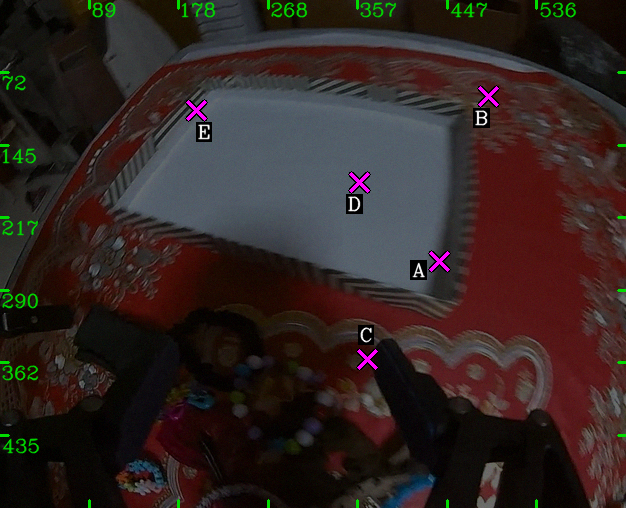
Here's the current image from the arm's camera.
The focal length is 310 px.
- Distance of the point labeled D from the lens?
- 278 mm
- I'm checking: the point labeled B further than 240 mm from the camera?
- Yes
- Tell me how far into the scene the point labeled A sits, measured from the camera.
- 232 mm
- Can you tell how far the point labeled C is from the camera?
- 204 mm
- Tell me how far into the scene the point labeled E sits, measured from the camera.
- 359 mm
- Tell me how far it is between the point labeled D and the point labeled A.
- 102 mm
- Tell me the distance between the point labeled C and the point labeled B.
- 397 mm
